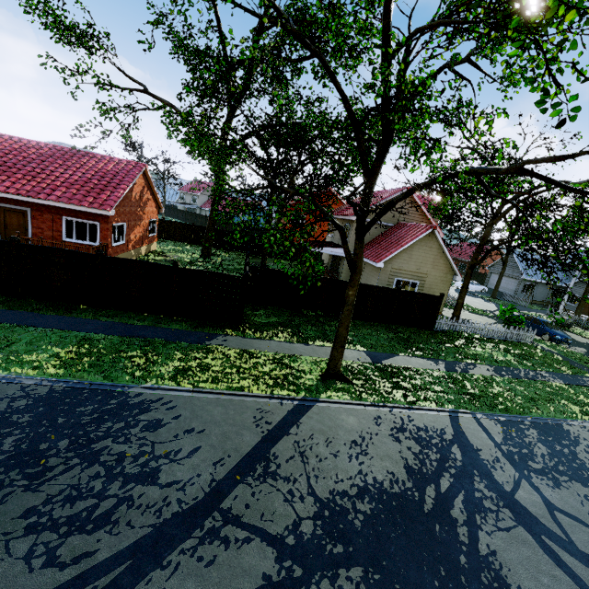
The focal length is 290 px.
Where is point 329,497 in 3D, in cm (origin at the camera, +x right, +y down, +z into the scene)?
(76, 438, 636)

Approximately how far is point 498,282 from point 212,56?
4122 centimetres

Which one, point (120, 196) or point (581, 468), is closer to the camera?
point (581, 468)

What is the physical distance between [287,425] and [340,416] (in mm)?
1827

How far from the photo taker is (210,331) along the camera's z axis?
12867 mm

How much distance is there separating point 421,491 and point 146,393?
7661 mm

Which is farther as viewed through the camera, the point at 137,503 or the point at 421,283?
the point at 421,283

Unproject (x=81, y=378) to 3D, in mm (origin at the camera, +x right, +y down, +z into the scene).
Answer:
(-6206, 2453, 8578)

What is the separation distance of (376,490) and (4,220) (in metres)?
23.0

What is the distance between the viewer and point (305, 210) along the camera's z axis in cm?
830

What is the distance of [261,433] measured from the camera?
7.80 meters

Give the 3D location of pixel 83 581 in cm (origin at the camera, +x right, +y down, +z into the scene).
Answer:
(-308, 418, 429)

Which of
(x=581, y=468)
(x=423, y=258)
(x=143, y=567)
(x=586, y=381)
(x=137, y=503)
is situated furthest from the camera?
(x=423, y=258)

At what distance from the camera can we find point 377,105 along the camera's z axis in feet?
22.7

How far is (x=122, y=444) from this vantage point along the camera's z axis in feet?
21.9

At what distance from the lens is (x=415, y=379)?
12.3m

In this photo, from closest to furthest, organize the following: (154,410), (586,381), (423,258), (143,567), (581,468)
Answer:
(143,567)
(154,410)
(581,468)
(586,381)
(423,258)

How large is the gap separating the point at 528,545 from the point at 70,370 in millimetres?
12195

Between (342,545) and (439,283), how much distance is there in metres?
20.8

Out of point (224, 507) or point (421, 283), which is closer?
point (224, 507)

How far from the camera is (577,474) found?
861 centimetres

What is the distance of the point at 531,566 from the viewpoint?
575 cm

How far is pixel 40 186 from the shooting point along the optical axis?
16.9m
